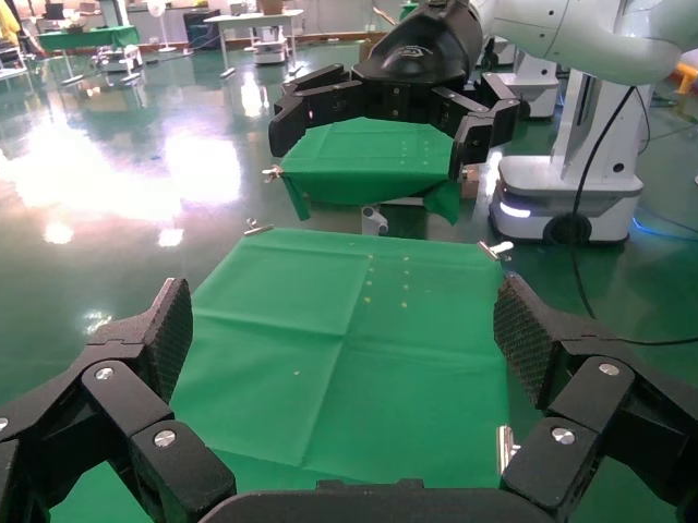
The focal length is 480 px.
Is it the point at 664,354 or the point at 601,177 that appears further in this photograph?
the point at 601,177

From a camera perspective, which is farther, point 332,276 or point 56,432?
point 332,276

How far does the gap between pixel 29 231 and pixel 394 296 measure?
190.7cm

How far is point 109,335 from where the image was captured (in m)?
0.119

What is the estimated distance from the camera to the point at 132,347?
11.4 cm

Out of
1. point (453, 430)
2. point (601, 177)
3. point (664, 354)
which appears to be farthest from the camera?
point (601, 177)

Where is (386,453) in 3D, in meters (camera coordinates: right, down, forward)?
(0.048, 0.254, 0.627)

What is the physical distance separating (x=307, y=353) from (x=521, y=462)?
27.92 inches

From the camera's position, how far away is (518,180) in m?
1.883

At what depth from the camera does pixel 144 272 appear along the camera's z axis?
1.801 m

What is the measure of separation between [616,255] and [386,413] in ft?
4.942

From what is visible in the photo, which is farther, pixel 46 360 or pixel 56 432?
pixel 46 360

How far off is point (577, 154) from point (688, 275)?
0.567 m

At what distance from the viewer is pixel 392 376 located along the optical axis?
74.2 cm

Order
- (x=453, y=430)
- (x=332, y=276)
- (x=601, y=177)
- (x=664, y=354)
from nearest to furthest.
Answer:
(x=453, y=430) < (x=332, y=276) < (x=664, y=354) < (x=601, y=177)

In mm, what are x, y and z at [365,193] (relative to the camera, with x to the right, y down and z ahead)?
(66, -286, 2010)

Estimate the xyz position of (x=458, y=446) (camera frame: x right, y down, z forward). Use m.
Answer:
(0.145, 0.248, 0.644)

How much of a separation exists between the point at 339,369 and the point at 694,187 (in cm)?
242.3

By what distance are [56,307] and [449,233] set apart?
60.69 inches

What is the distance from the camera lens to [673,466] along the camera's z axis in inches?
4.00

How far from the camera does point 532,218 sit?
6.283 feet

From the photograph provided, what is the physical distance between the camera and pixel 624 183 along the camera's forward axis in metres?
1.797

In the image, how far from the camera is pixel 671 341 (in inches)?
55.47
